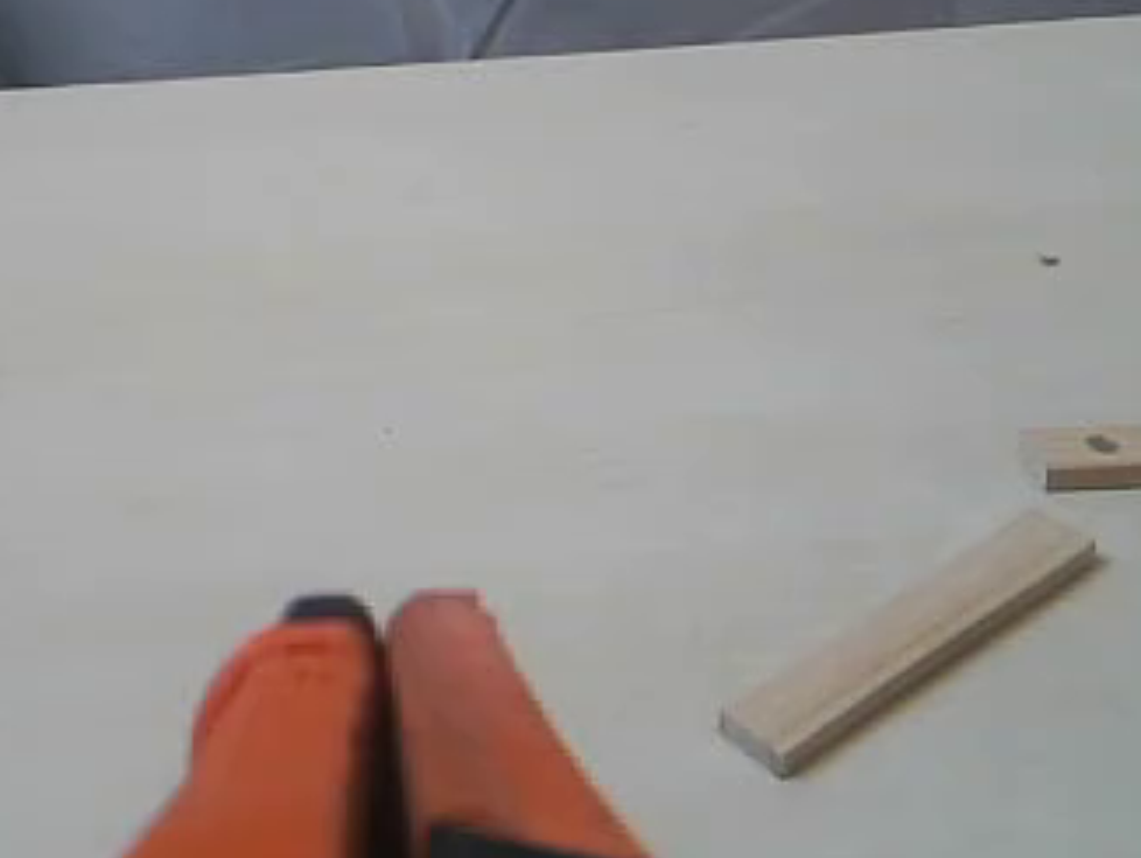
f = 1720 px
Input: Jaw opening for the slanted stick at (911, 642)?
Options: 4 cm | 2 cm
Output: 2 cm
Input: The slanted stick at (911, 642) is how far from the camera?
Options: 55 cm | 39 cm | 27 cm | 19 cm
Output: 39 cm
